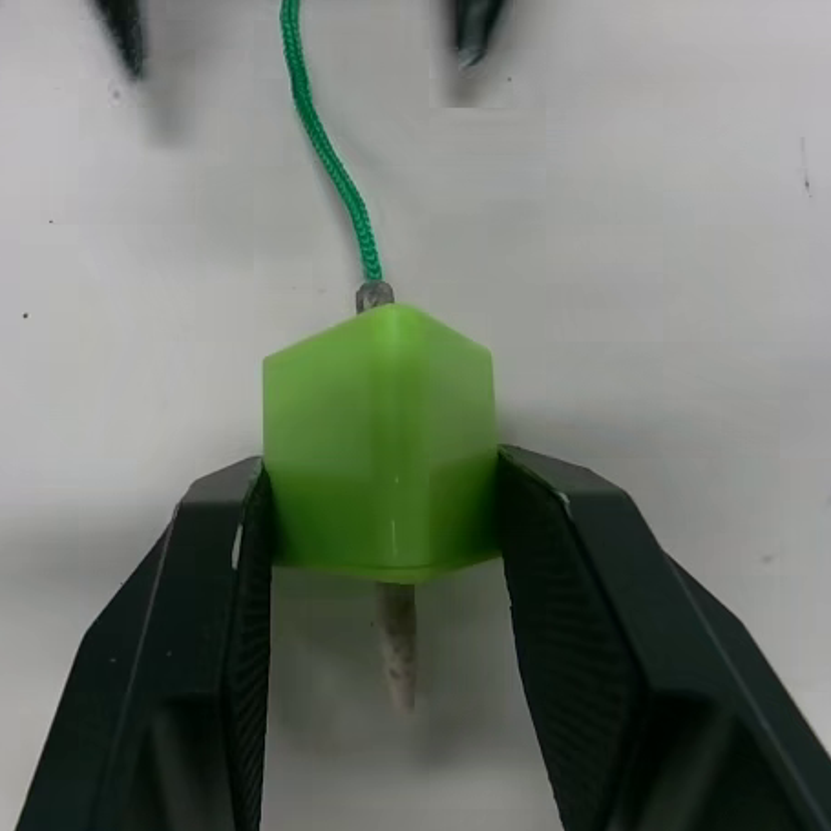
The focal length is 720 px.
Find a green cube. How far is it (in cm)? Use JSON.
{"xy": [378, 406], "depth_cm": 7.8}
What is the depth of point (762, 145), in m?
0.11
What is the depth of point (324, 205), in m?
0.11
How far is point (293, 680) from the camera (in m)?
0.09
